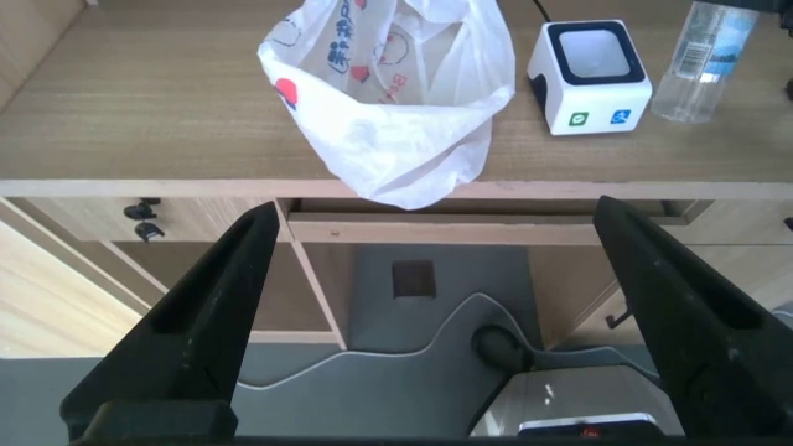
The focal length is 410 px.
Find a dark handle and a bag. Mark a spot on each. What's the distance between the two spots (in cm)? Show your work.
Dark handle: pixel (146, 229), depth ≈ 47.9 cm
Bag: pixel (389, 69), depth ≈ 50.1 cm
Offset in the image plane ≈ 34.7 cm
Depth offset = 50.1 − 47.9 = 2.2 cm
Total distance = √(offset in the image plane² + depth offset²) = √(34.7² + 2.2²) = 34.8 cm
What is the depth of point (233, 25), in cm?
56.4
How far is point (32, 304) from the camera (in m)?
0.73
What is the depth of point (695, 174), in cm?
42.4
